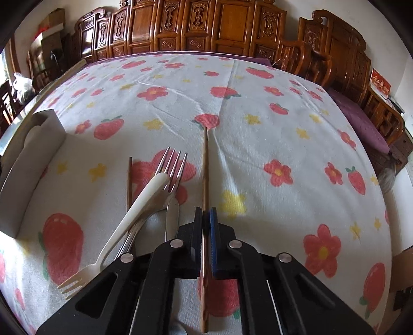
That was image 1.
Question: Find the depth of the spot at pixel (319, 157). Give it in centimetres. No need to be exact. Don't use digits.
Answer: Eighteen centimetres

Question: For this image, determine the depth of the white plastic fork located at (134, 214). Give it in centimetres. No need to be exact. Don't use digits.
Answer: Eleven centimetres

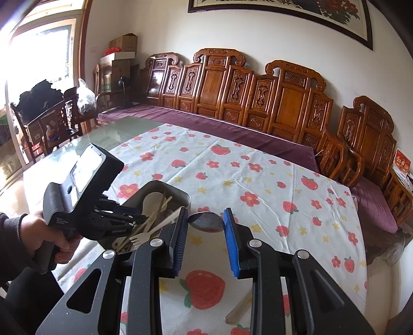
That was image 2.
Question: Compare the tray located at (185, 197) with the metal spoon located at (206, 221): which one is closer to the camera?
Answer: The metal spoon

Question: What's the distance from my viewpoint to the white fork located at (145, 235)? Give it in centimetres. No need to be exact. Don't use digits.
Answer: Twenty-nine centimetres

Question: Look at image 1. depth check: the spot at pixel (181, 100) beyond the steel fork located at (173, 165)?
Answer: Yep

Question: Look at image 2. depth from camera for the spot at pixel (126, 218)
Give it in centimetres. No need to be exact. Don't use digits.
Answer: Twenty-one centimetres

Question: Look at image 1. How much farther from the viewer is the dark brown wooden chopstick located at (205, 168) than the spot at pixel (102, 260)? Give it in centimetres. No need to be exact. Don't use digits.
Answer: Six centimetres

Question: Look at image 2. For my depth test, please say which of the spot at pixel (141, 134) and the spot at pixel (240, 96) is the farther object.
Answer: The spot at pixel (240, 96)

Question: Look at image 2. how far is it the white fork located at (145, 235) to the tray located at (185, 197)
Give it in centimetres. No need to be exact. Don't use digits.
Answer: Twelve centimetres

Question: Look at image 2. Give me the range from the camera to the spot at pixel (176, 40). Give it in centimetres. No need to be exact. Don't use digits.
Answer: One hundred twenty-five centimetres

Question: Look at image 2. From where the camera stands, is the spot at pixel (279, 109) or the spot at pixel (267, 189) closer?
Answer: The spot at pixel (267, 189)

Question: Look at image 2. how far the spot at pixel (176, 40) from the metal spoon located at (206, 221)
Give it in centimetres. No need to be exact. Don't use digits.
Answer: One hundred eighty-eight centimetres

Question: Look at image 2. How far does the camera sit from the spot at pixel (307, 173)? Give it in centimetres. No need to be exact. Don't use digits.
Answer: Fifty-seven centimetres

